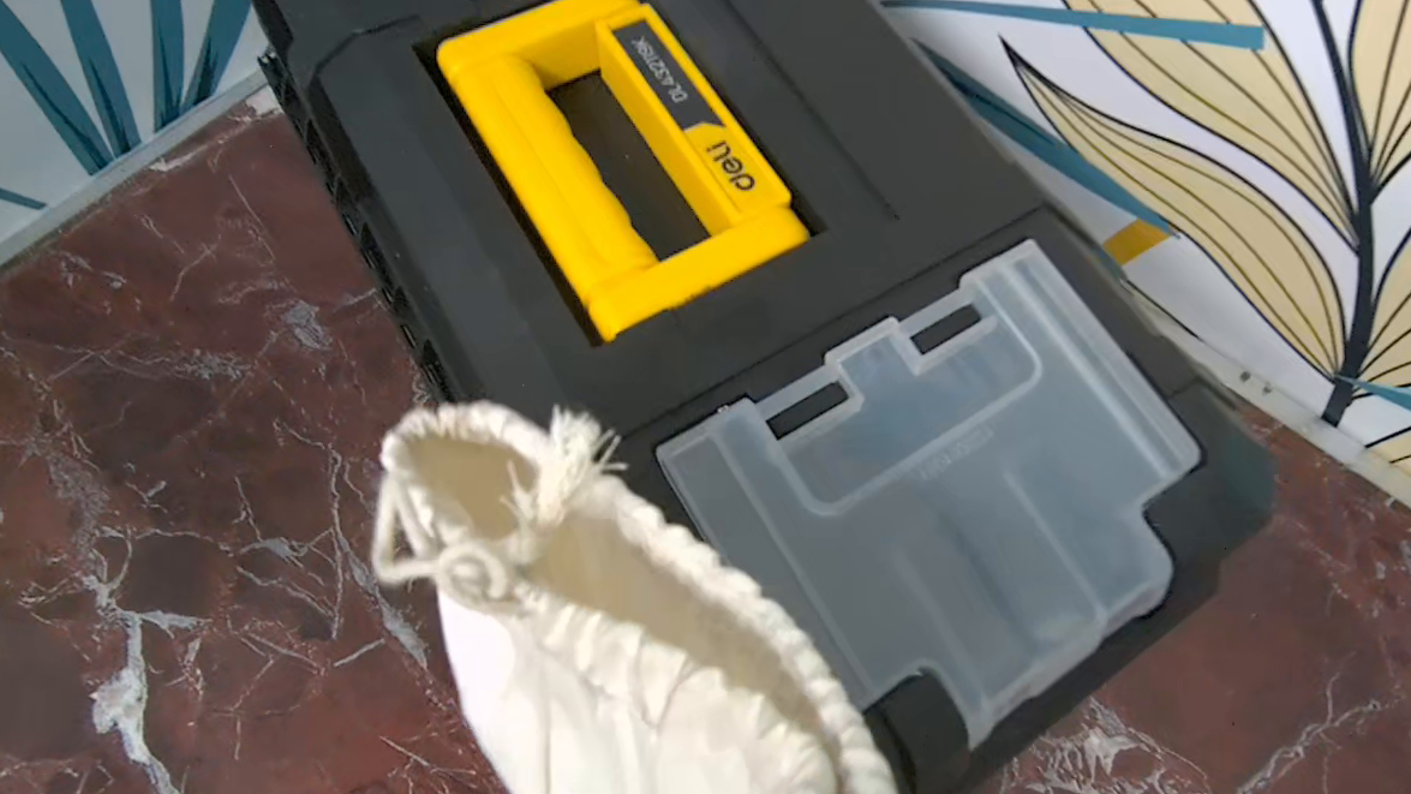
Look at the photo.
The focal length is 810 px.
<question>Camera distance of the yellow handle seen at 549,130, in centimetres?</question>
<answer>Approximately 25.2cm.</answer>
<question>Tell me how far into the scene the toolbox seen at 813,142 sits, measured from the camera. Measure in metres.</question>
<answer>Roughly 0.259m from the viewpoint.</answer>
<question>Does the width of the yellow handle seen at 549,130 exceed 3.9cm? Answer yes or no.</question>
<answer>Yes</answer>
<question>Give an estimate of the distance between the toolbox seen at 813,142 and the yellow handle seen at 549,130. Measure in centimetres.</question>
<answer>Just about 8.3cm.</answer>
